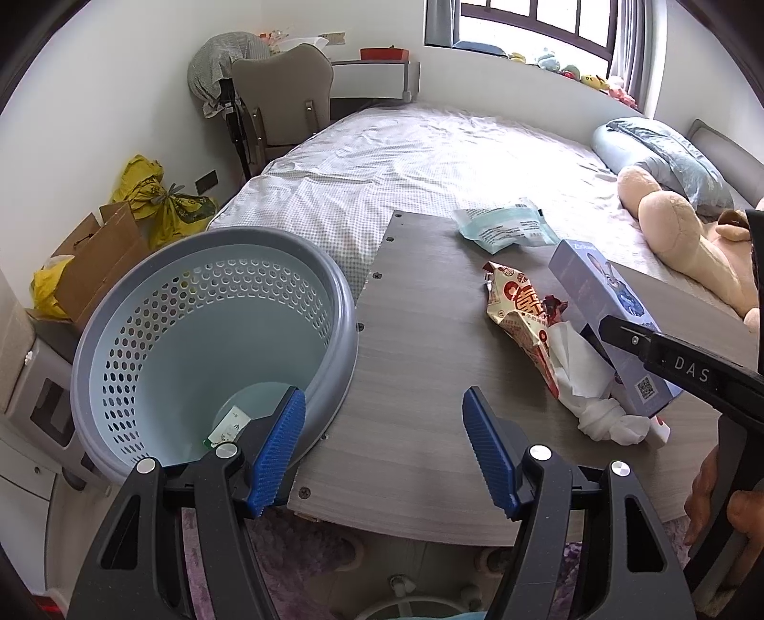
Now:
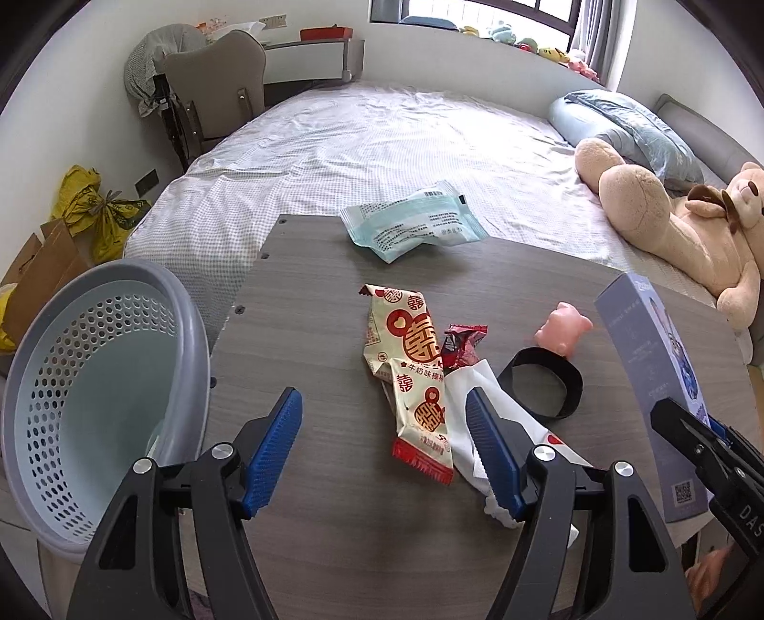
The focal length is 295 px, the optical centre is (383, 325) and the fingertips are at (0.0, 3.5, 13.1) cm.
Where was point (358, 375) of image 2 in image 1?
[481, 328]
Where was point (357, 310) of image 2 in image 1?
[472, 283]
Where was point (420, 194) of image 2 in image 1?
[512, 205]
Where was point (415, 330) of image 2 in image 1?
[523, 296]
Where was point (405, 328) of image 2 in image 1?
[516, 294]
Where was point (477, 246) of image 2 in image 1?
[551, 249]
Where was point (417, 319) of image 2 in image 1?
[524, 289]
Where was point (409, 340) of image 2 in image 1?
[520, 303]
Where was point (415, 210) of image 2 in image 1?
[510, 216]
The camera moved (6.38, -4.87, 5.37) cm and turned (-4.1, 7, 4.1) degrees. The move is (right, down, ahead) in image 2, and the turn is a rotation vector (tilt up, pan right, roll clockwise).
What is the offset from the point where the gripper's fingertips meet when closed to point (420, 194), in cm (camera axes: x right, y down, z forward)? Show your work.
Match in image 1: (512, 205)
Lens distortion: too large to triangulate
Depth by eye ≈ 22.8 cm
Right of the camera ≈ 3.1 cm
Down from the camera ≈ -11.0 cm
From the fingertips = (right, down, depth) - fingertips = (3.1, -11.0, 22.8) - (0.0, 3.5, 13.1) = (3.1, -14.5, 9.7) cm
Would the fingertips close on that exact spot? no
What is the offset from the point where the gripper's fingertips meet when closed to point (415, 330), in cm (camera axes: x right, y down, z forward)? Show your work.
Match in image 1: (523, 296)
Lens distortion: too large to triangulate
Depth by eye ≈ 17.1 cm
Right of the camera = (x - centre x) × depth / focal length = (415 - 383) × 17.1 / 295 = 1.9 cm
Down from the camera = (y - centre y) × depth / focal length = (330 - 325) × 17.1 / 295 = 0.3 cm
From the fingertips = (right, down, depth) - fingertips = (1.9, 0.3, 17.1) - (0.0, 3.5, 13.1) = (1.9, -3.2, 4.0) cm
Would the fingertips close on that exact spot? no
